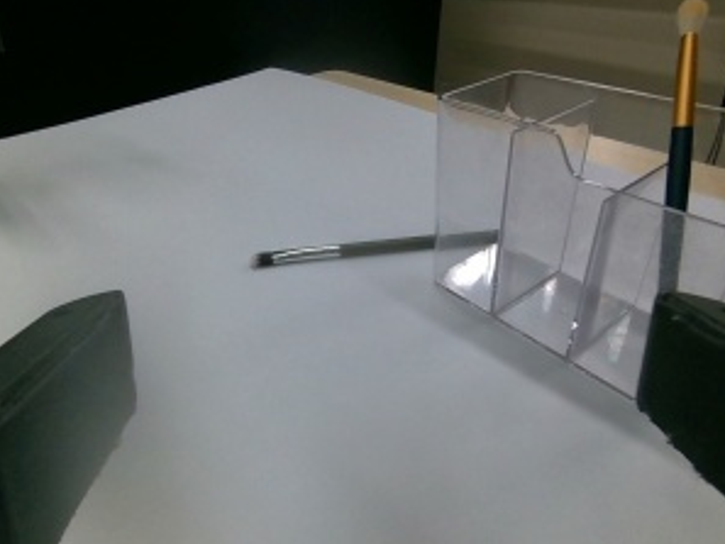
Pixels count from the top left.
What's the range from the camera to the organizer at x=601, y=228 in cm? -> roughly 19.6 centimeters
does the point at x=218, y=54 sit closer to the lens than the point at x=196, y=235 does
(Y/N) -> N
Estimate the true distance between the point at x=504, y=511 and the organizer at x=601, y=228. Report lengths in cm. -> roughly 10.5 centimeters
Which of these is closer to the viewer: the point at x=377, y=37 or the point at x=504, y=511? -> the point at x=504, y=511
How far does the point at x=277, y=286 sit from the point at x=611, y=450 in cm? -> roughly 17.8 centimeters
